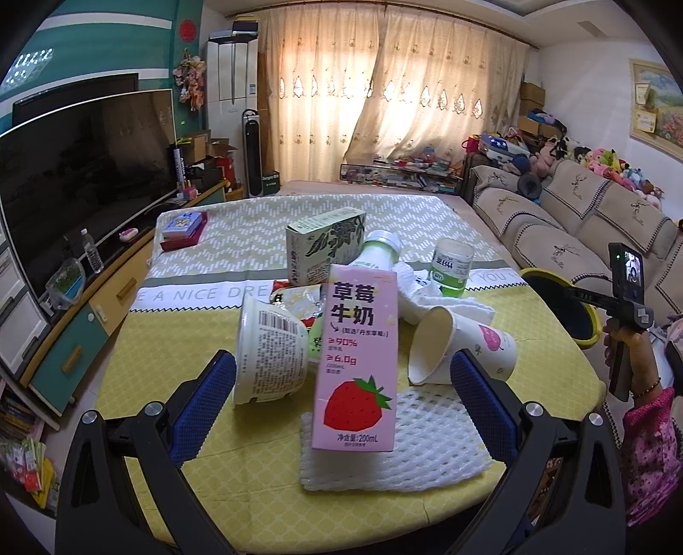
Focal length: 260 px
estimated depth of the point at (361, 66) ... 205 cm.
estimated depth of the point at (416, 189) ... 240 cm.
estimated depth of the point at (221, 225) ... 45 cm.
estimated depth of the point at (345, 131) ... 252 cm.
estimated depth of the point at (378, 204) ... 52 cm.
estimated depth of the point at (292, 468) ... 16 cm.
